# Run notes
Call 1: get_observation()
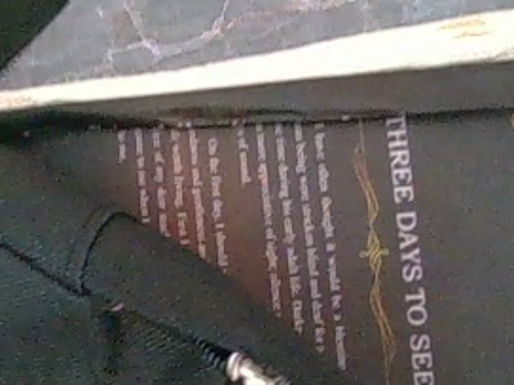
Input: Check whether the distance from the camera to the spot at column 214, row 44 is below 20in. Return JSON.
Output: {"value": true}
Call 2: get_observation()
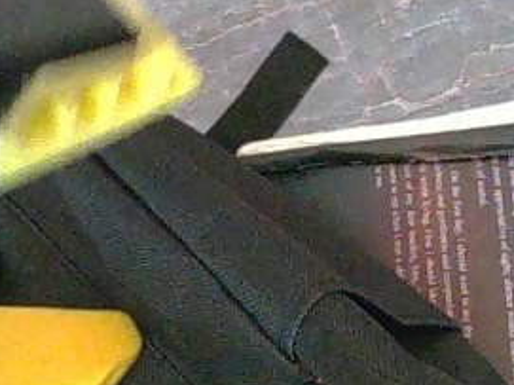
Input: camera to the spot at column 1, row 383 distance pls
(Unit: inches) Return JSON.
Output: {"value_in": 7.7}
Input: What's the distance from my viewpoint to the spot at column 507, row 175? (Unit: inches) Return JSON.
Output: {"value_in": 12.1}
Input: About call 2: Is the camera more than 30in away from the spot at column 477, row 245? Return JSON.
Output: {"value": false}
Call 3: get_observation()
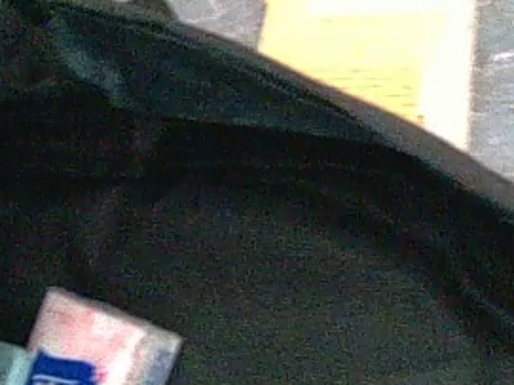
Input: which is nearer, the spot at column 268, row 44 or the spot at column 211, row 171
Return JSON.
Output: {"value": "spot at column 211, row 171"}
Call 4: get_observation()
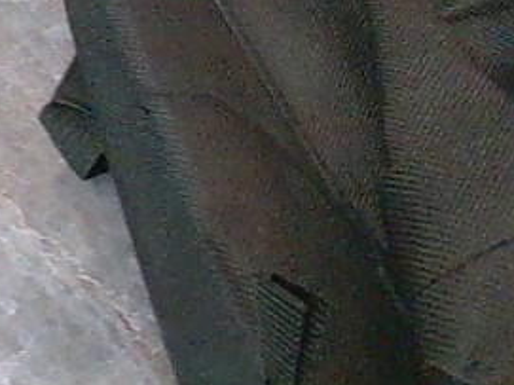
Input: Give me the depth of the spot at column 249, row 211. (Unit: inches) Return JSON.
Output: {"value_in": 6.1}
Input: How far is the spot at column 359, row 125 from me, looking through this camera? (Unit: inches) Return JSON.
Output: {"value_in": 6.9}
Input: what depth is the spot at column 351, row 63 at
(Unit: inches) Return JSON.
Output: {"value_in": 7.2}
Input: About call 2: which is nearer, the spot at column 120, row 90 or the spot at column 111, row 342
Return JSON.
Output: {"value": "spot at column 120, row 90"}
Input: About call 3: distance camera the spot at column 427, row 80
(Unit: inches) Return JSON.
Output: {"value_in": 13.9}
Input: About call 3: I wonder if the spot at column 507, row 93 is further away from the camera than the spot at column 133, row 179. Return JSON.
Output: {"value": true}
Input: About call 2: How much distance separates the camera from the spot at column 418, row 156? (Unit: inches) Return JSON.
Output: {"value_in": 12.6}
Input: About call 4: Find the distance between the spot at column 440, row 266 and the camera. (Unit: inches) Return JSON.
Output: {"value_in": 5.8}
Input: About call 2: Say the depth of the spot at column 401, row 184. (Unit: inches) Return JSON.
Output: {"value_in": 12.9}
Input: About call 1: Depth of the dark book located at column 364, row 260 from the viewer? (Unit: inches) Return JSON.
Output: {"value_in": 9.4}
